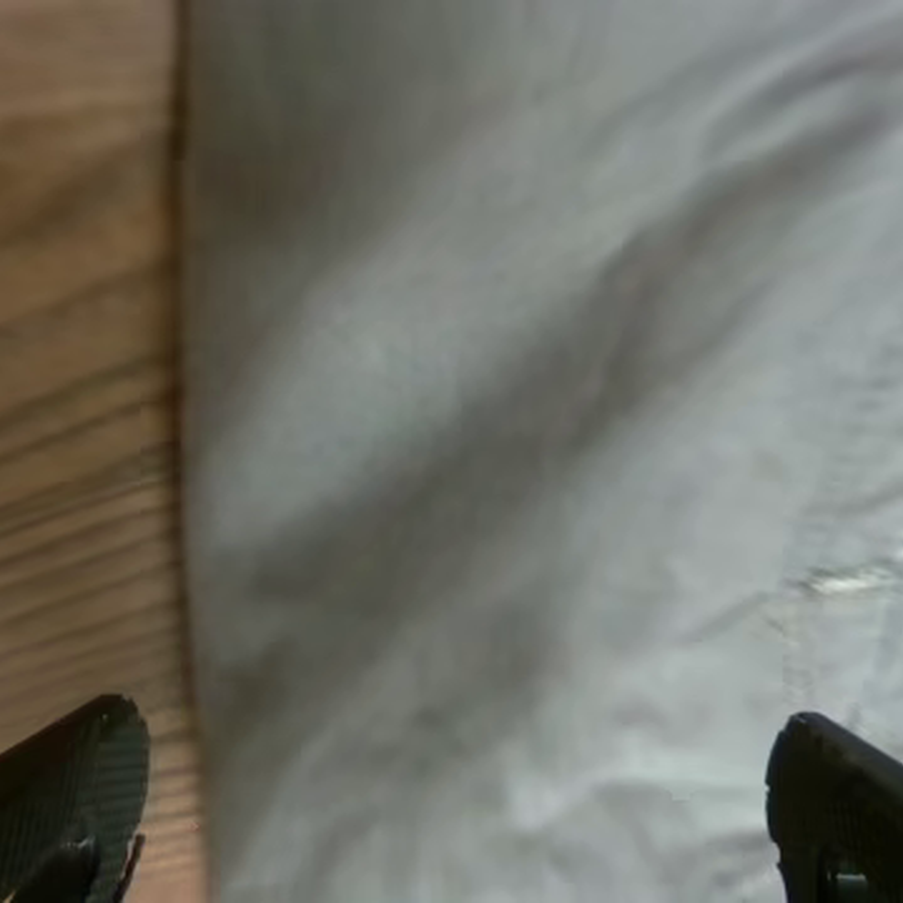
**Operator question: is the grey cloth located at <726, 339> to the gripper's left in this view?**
no

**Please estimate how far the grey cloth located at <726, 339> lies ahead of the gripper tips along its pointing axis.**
~0.100 meters

